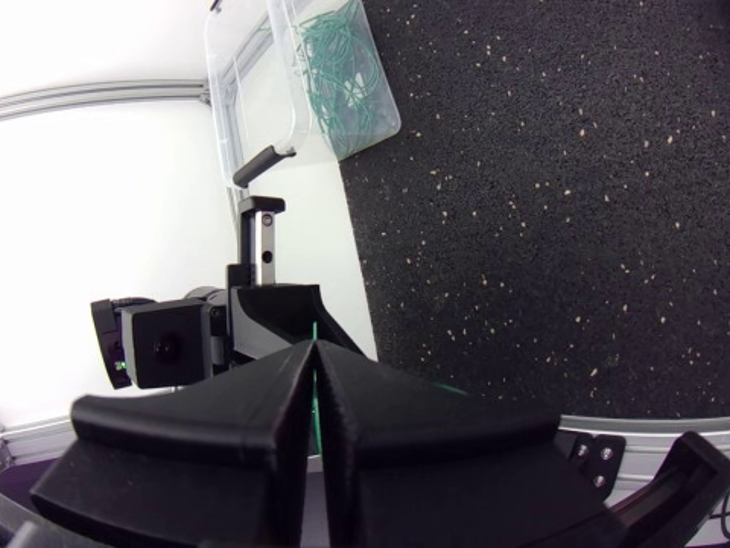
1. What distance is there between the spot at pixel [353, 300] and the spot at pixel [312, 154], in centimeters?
25.8 cm
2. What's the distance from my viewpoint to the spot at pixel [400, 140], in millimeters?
412 mm
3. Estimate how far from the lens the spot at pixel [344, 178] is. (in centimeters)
50.4 cm
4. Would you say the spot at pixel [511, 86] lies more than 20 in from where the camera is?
no
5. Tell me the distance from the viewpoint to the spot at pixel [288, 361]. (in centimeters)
7.8 cm
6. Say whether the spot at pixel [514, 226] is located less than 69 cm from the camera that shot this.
yes
